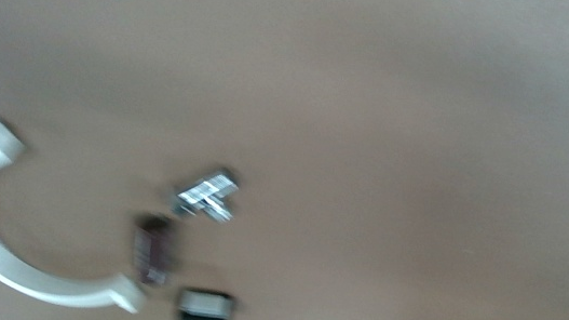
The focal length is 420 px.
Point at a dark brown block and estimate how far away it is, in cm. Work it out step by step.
Location: (152, 248)
Endpoints: (152, 286), (155, 215)
Apparent size = √((155 − 152)² + (286 − 215)²) = 71 px
Actual size ≈ 6.6 cm
Depth = focal length × actual size / apparent size = 420 × 6.6 / 71 = 39.0 cm
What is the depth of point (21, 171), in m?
0.348
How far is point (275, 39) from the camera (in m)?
0.317
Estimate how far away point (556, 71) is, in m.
0.351
